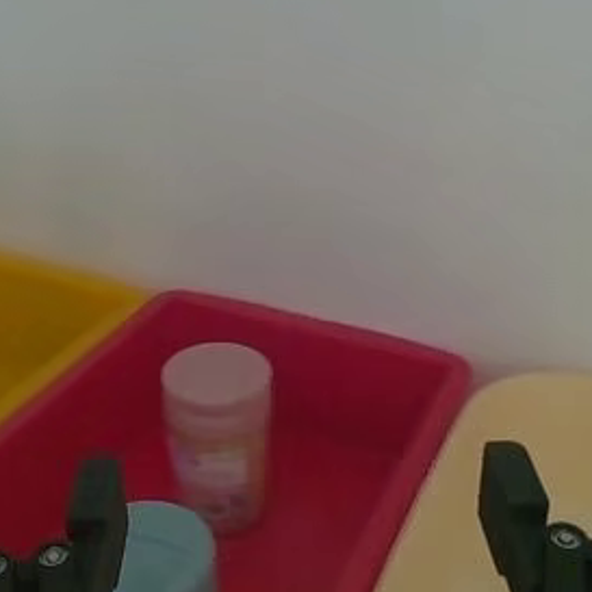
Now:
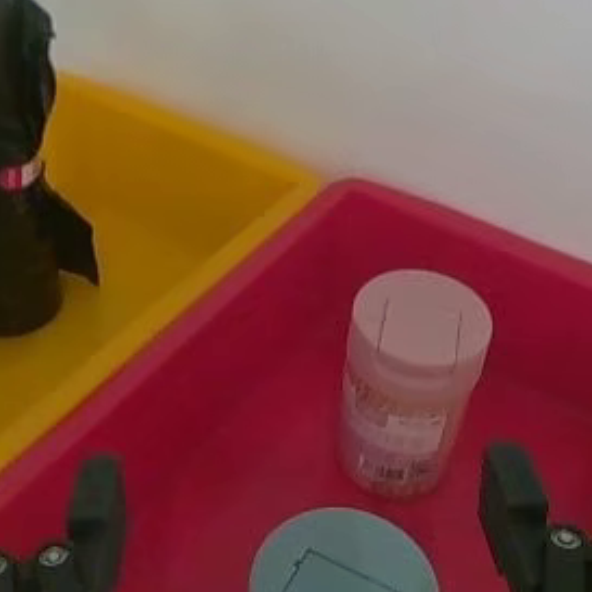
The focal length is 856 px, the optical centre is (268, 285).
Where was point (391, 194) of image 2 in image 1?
[203, 297]
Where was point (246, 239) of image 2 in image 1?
[84, 342]
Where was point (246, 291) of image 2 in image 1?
[83, 378]
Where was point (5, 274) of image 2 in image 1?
out of view
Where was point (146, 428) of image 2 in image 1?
[5, 489]
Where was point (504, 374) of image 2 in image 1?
[313, 430]
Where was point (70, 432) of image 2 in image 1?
out of view
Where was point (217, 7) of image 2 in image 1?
[54, 172]
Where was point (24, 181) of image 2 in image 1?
out of view
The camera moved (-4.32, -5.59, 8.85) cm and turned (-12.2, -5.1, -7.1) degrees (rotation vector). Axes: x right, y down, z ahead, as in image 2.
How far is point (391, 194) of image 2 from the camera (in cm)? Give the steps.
Same point in image 1: (203, 297)
Lens distortion: small
With the camera's turn undone = (203, 297) rotated by (12.2, 5.1, 7.1) degrees = (289, 109)
Parallax in x = 289 - 391 = -102 px
Pixels from centre = 289 - 268 = 21 px
Depth = (focal length × move right - pixels from centre × move ahead) / parallax = (856 × (-4.32) - 21 × 8.85) / (-102) = (-3697.92 - 185.85) / (-102) = -3883.77 / (-102) = 38.1 cm
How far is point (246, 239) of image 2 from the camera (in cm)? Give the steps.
Same point in image 1: (84, 342)
Lens distortion: small
With the camera's turn undone = (84, 342) rotated by (12.2, 5.1, 7.1) degrees = (167, 141)
Parallax in y = 141 - 239 = -98 px
Pixels from centre = 141 - 285 = -144 px
Depth = (focal length × move down - pixels from centre × move ahead) / parallax = (856 × (-5.59) - (-144) × 8.85) / (-98) = (-4785.04 - (-1274.4)) / (-98) = -3510.64 / (-98) = 35.8 cm
